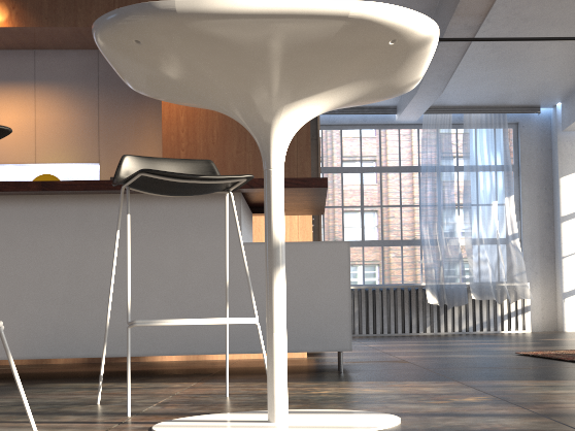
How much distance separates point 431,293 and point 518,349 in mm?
7809

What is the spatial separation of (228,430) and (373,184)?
46.2 feet

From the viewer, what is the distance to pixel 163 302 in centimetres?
455

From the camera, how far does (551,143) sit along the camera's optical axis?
16116mm

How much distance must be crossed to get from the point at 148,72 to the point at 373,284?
13.8 meters

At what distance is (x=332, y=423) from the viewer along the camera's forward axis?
2.21 m

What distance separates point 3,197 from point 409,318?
38.0 feet

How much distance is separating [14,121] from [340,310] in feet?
12.8

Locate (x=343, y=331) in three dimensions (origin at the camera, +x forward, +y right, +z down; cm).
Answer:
(451, 28, 58)

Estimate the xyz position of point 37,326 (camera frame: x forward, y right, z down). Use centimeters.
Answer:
(455, -121, 54)

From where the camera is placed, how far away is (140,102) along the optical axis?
291 inches

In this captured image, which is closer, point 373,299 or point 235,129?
point 235,129

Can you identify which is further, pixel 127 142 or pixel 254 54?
pixel 127 142

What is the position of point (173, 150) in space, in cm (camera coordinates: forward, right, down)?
(678, -82, -47)

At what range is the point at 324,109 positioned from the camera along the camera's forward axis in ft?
7.82

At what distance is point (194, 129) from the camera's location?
6791 mm

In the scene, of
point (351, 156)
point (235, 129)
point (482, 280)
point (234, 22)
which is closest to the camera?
point (234, 22)

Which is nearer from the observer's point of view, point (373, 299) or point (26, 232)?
point (26, 232)

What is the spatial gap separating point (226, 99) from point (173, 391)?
1.62 metres

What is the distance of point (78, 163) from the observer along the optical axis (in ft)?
24.1

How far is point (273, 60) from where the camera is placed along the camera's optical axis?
2.13 meters

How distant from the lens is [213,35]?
2.06m

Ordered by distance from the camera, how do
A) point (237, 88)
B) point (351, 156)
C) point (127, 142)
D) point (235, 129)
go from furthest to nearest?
1. point (351, 156)
2. point (127, 142)
3. point (235, 129)
4. point (237, 88)
